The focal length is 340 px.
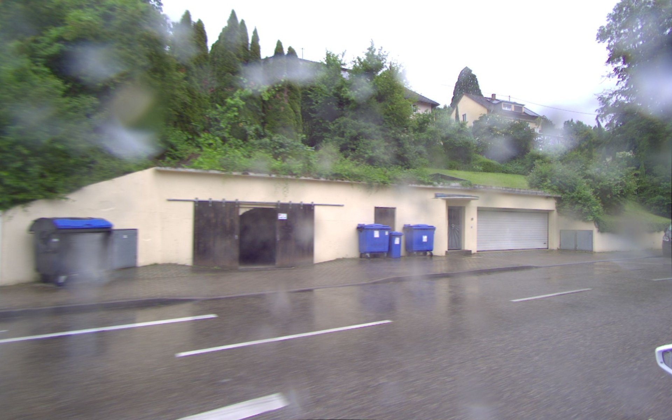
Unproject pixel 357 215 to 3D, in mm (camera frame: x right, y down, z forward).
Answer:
(782, 113, 14219)

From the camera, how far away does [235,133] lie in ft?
48.1

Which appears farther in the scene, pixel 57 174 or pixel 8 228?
pixel 57 174

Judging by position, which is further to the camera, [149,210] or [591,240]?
[591,240]

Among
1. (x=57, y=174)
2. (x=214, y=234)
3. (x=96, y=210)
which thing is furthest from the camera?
(x=214, y=234)

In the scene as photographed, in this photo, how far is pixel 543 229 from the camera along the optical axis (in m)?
20.2

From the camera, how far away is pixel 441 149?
112 ft

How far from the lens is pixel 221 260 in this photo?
12.0 metres

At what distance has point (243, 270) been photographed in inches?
384

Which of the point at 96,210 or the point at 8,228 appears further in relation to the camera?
the point at 96,210

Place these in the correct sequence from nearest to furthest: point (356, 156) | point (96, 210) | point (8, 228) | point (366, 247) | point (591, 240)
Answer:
point (8, 228) < point (96, 210) < point (366, 247) < point (356, 156) < point (591, 240)

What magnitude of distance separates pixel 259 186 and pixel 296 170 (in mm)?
1509

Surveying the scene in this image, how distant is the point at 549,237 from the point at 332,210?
14054mm

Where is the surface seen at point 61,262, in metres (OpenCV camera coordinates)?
(-6.08, 1.06, 7.57)

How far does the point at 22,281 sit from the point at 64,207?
6.14 feet

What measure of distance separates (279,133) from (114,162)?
22.8 feet

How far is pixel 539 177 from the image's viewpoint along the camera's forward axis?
20405mm

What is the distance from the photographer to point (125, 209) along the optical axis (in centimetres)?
1020

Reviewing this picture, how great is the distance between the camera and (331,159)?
15221 millimetres

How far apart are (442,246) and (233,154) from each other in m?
9.88

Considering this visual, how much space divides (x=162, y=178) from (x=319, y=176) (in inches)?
213

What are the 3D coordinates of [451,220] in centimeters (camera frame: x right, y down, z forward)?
(554, 39, 1687)

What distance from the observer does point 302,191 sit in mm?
13240
